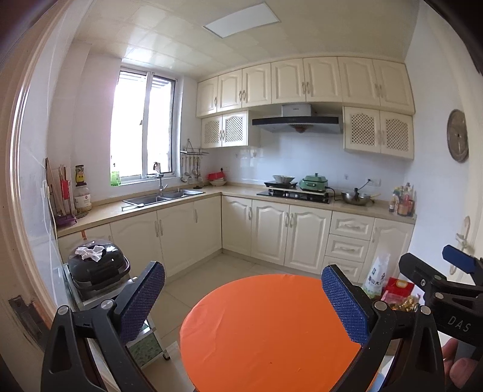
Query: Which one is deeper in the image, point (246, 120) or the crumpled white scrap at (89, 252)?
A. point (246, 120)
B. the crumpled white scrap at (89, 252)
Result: A
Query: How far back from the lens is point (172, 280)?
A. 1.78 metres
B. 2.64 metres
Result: A
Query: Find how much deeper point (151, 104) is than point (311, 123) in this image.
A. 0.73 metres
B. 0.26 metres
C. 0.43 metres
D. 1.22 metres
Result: C
